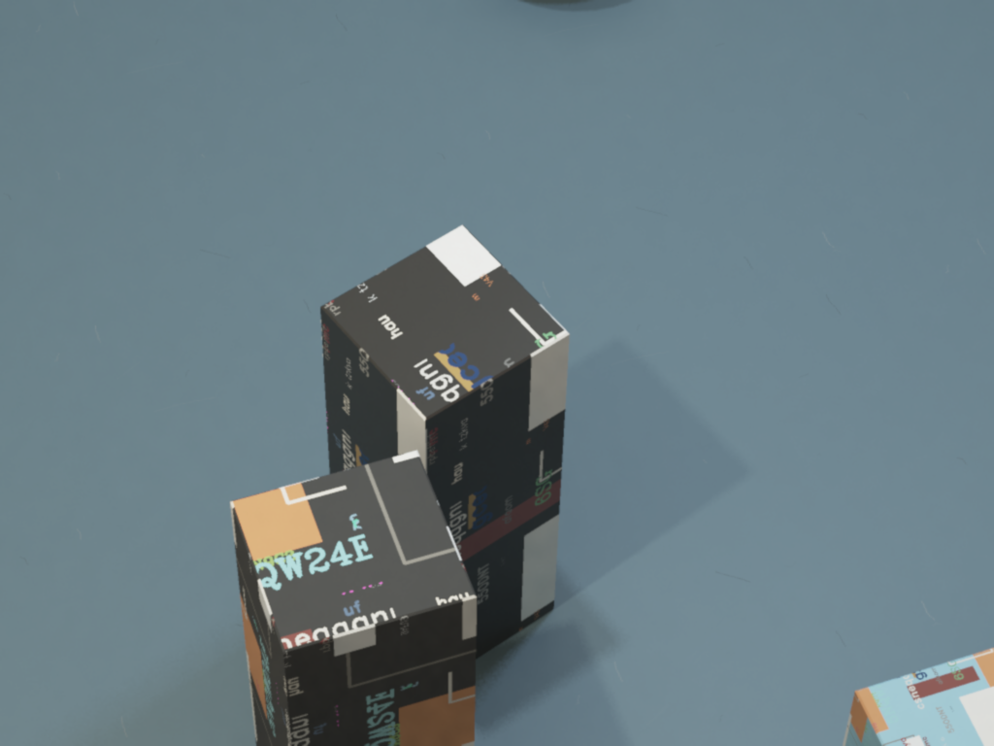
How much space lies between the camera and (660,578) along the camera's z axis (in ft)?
4.119

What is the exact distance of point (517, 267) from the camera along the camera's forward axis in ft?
4.464

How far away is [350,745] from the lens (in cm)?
106.6

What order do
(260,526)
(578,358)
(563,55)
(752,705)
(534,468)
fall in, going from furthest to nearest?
(563,55) > (578,358) > (752,705) > (534,468) > (260,526)

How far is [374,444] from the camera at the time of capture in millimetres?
1120

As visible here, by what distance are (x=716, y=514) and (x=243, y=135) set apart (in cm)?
31.8

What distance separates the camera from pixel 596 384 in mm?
1319

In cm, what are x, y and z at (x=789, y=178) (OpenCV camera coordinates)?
(14.4, -9.6, 139.7)

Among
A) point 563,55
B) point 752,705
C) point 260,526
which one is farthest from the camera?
point 563,55

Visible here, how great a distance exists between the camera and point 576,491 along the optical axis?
128.3 cm

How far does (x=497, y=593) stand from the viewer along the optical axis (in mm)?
1198

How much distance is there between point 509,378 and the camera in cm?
108.0

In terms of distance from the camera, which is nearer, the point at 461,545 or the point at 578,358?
the point at 461,545

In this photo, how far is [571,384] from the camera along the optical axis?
131.9cm

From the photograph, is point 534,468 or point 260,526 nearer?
point 260,526

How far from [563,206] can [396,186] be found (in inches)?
3.25

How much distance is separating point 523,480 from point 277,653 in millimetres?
165

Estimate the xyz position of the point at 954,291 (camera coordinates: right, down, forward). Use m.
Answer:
(0.219, -0.039, 1.356)

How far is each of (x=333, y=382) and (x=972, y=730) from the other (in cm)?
28.5

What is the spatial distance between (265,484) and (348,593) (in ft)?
0.907

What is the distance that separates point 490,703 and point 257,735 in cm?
10.9

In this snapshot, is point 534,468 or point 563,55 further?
point 563,55

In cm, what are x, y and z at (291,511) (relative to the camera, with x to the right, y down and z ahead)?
(-7.5, 5.0, 103.4)
